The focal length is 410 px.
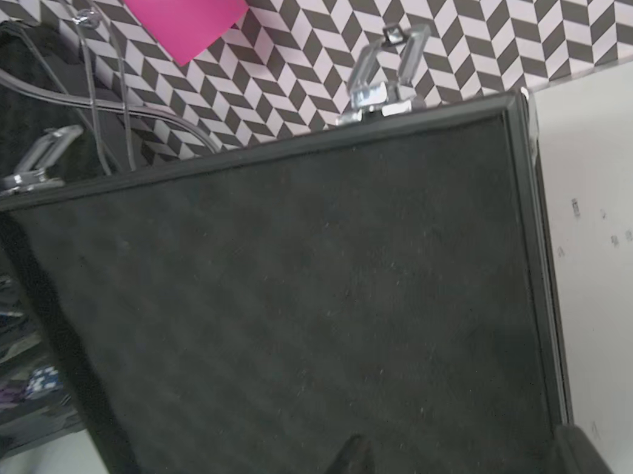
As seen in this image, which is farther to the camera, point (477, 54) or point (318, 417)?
point (477, 54)

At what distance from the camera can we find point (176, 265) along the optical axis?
0.19m

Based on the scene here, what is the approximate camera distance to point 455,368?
14.3 cm

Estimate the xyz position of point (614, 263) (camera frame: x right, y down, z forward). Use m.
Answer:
(0.201, 0.018, 0.239)

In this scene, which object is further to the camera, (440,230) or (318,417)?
(318,417)

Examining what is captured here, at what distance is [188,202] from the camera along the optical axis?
0.17 meters

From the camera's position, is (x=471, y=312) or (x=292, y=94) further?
(x=292, y=94)

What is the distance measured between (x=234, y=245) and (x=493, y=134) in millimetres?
107

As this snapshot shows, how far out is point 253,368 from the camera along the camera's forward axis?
0.19 m

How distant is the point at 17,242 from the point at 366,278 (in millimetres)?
168

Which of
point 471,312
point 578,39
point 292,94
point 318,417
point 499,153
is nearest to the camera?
point 499,153

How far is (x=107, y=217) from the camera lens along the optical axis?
197 mm

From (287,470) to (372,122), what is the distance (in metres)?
0.16

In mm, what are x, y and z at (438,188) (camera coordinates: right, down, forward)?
(38, -14, 122)

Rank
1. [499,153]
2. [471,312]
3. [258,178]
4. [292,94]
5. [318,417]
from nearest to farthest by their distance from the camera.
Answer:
[499,153]
[471,312]
[258,178]
[318,417]
[292,94]

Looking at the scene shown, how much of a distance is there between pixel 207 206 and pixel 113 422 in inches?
5.63

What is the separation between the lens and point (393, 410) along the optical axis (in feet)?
0.55

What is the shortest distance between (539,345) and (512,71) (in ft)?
1.21

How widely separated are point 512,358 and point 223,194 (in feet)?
0.39

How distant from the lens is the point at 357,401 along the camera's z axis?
17.4 centimetres

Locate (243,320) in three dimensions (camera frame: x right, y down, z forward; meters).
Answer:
(-0.028, 0.032, 0.184)

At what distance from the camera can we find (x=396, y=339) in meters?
0.15

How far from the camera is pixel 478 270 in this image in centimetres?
12.5
